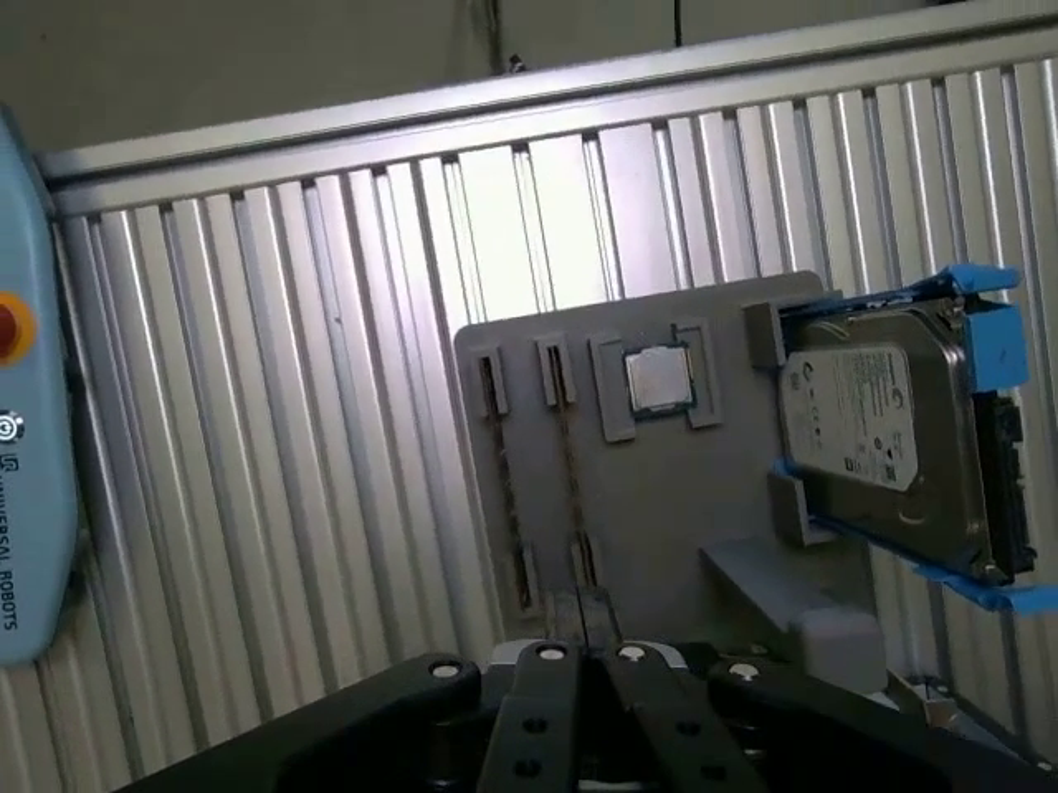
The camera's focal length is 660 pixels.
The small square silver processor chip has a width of 3 cm.
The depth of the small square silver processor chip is 35 cm.
